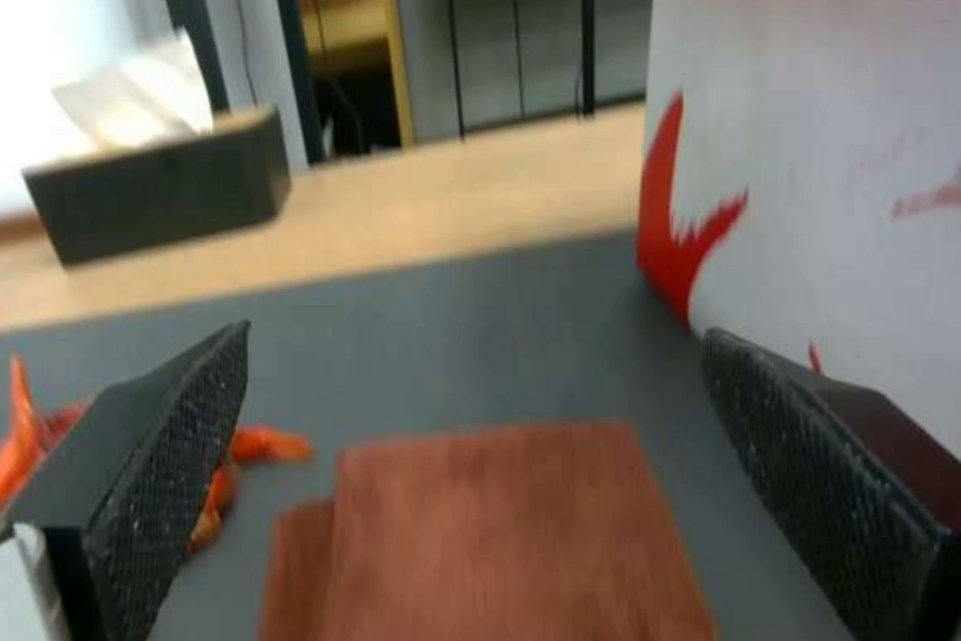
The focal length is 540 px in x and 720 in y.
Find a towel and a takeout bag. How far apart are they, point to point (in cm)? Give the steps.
Towel: pixel (492, 561), depth ≈ 19.6 cm
Takeout bag: pixel (815, 136), depth ≈ 16.8 cm
Offset in the image plane ≈ 14.6 cm
Depth offset = 19.6 − 16.8 = 2.8 cm
Distance = √(offset in the image plane² + depth offset²) = √(14.6² + 2.8²) = 14.9 cm
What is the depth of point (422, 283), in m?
0.408
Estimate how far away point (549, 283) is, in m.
0.376
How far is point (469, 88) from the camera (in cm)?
261.0
